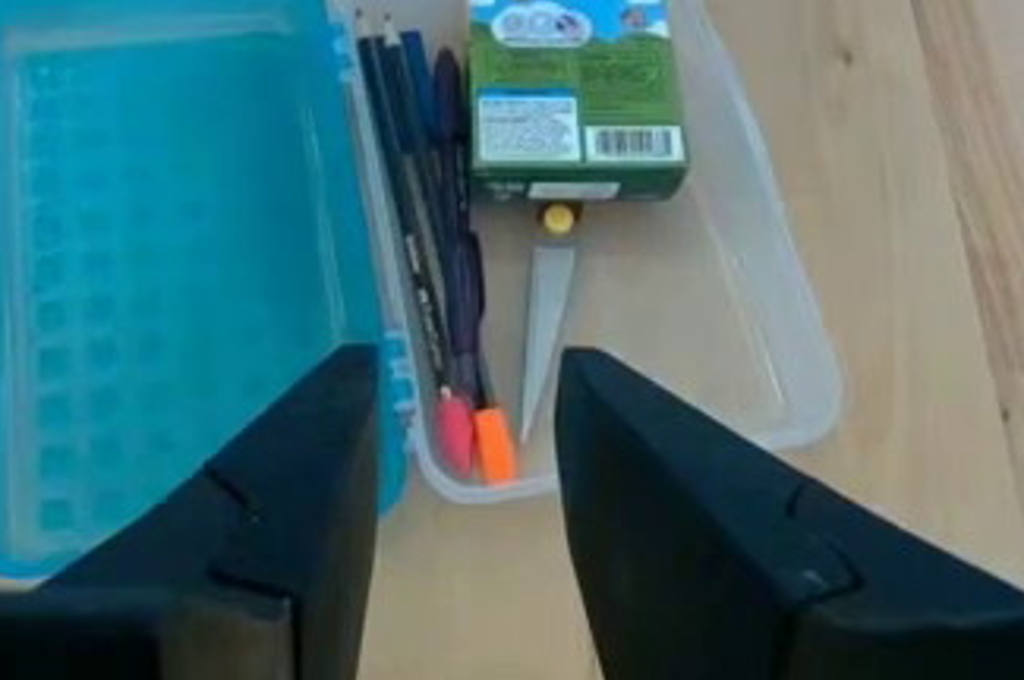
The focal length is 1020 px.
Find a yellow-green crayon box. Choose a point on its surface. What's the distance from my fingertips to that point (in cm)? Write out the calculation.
Where the fingertips would meet: pixel (472, 402), depth ≈ 11.0 cm
Yellow-green crayon box: pixel (568, 14), depth ≈ 36.4 cm
Ahead = object depth − fingertip depth = 36.4 − 11.0 = 25.4 cm
Right of the fingertips ≈ 5.8 cm
Down from the fingertips ≈ -9.4 cm
Distance = √(ahead² + right² + down²) = √(25.4² + 5.8² + (-9.4)²) = 27.7 cm
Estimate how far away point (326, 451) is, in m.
0.079
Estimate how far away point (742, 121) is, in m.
0.389
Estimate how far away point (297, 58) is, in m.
0.406
